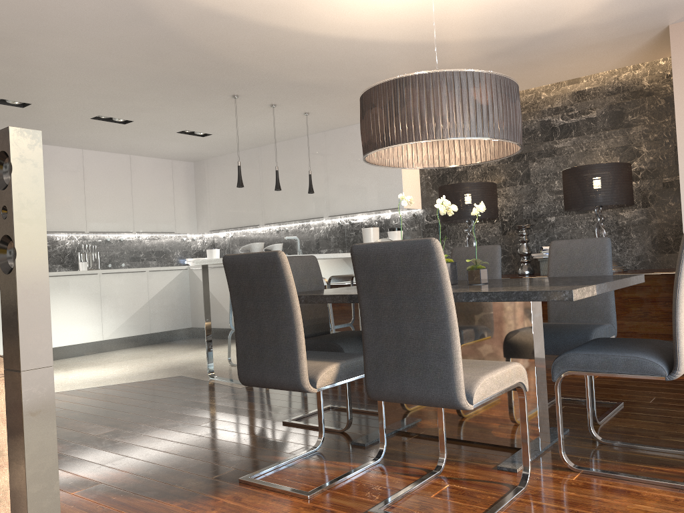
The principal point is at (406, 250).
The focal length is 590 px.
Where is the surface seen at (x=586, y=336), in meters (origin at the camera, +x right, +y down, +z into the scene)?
(0.91, 0.43, 2.97)

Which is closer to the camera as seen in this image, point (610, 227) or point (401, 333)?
point (401, 333)

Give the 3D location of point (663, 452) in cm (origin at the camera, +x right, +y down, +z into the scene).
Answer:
(111, 87, 255)

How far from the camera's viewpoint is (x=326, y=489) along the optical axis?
2.34 m

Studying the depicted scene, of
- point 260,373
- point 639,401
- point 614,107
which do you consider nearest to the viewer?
point 260,373

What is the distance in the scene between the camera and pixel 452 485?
7.61 ft

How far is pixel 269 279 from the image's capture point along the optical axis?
91.0 inches

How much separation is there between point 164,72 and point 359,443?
341 cm

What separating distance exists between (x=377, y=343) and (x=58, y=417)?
2936mm

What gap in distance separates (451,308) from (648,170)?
4089 millimetres

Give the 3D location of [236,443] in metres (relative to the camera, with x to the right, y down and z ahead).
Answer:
(-0.88, 1.00, 3.06)

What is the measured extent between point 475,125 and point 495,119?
11cm

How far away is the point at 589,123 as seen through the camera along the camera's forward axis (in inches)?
220

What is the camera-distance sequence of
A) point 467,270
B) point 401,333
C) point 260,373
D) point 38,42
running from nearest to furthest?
point 401,333 → point 260,373 → point 467,270 → point 38,42

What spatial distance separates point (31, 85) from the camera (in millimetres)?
4782

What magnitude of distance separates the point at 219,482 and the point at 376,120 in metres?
1.73

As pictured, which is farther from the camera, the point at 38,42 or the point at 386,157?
the point at 38,42

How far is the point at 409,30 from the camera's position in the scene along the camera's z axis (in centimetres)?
411

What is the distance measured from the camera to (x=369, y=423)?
3274mm

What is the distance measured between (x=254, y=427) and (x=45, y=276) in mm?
2114

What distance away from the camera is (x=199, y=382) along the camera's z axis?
481 cm

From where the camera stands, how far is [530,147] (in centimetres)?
594

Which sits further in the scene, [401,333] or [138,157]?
[138,157]
